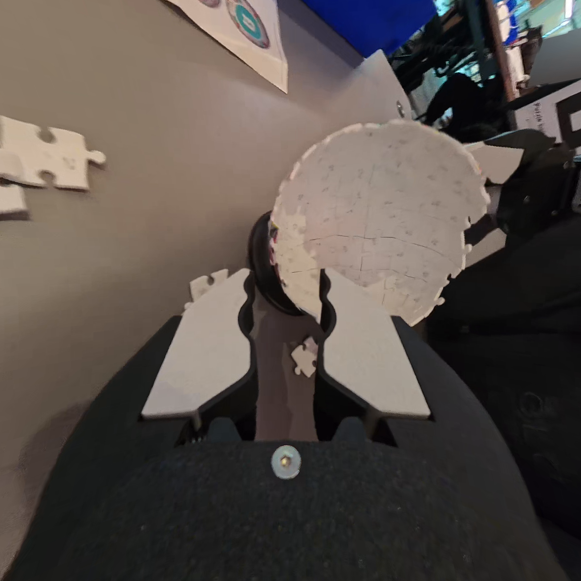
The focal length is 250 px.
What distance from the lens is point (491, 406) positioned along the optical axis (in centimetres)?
30.6

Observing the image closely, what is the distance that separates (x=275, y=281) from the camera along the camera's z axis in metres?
0.190

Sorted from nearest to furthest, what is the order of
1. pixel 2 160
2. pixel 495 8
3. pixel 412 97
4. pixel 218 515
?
pixel 218 515 < pixel 2 160 < pixel 495 8 < pixel 412 97

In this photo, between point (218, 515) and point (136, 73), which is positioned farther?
point (136, 73)

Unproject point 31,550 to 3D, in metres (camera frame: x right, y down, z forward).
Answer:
(-0.043, 0.044, 0.042)

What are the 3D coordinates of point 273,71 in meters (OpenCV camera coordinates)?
(-0.017, -0.205, 0.232)

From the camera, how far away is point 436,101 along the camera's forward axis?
225.9 cm

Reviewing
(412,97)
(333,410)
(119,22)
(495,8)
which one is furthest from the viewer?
(412,97)

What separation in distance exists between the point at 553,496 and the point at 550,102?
31.27 inches

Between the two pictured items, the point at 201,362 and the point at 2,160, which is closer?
the point at 201,362

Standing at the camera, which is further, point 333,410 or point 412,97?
point 412,97

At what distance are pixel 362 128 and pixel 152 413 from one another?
0.519ft

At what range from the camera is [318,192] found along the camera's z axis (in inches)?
6.15

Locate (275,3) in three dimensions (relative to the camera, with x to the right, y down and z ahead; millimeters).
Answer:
(-15, -293, 252)

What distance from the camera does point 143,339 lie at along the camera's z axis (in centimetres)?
12.7

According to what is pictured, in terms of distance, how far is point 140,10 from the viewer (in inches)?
5.97

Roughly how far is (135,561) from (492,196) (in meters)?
0.306

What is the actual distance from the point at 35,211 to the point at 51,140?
1.39 inches

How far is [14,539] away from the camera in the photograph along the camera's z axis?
3.49 inches

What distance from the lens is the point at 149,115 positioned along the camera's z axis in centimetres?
14.6

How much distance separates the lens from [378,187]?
16.1 centimetres

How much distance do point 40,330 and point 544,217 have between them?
365mm

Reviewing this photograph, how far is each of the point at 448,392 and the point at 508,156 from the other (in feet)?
0.739
